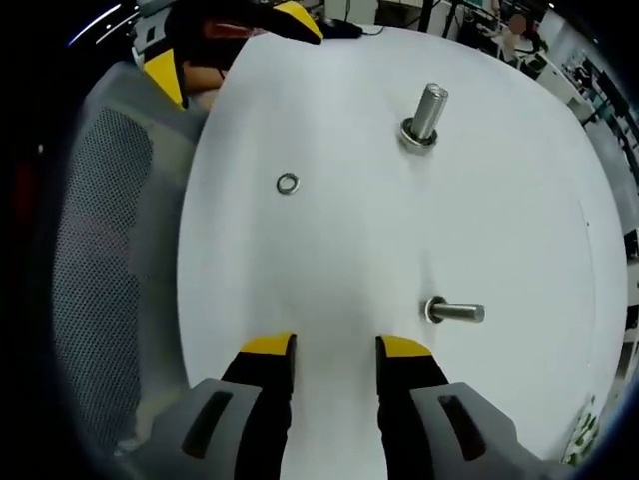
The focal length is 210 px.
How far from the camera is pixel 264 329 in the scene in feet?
0.46

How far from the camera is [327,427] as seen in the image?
0.12 meters

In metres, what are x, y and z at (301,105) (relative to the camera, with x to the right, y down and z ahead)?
(-0.027, -0.147, 0.188)

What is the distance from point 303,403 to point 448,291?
0.14 meters

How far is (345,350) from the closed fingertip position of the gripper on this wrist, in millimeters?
17

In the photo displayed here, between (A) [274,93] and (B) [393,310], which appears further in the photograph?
(A) [274,93]

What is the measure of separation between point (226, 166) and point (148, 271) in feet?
0.41

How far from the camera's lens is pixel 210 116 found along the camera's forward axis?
197 mm

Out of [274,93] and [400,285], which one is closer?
[400,285]

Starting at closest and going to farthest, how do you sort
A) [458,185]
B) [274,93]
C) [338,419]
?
[338,419], [458,185], [274,93]

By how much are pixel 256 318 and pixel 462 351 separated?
0.533 ft

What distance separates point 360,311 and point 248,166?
0.15 metres

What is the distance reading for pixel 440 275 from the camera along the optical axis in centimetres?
14.2

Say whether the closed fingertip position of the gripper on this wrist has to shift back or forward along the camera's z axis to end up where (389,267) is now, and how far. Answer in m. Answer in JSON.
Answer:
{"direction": "forward", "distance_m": 0.021}

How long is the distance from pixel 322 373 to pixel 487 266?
6.17 inches

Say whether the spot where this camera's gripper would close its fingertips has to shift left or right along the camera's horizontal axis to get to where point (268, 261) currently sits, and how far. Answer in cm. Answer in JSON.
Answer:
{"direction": "left", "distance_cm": 4.7}

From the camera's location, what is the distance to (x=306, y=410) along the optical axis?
124 mm

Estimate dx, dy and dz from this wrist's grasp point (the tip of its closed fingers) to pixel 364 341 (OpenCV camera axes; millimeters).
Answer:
(22, 5, 10)

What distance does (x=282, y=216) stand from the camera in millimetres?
159

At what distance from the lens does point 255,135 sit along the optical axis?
18.1 centimetres

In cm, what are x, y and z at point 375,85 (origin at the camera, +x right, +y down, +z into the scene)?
(5.8, -18.7, 19.3)

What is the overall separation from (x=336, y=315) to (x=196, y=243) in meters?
0.13

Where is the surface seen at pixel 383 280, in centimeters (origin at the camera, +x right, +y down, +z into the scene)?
(4.0, 2.5, 14.4)

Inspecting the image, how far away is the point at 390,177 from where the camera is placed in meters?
0.16

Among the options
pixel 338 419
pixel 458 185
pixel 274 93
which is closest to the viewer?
pixel 338 419

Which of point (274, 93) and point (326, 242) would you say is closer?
point (326, 242)

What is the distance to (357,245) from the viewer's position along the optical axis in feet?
0.49
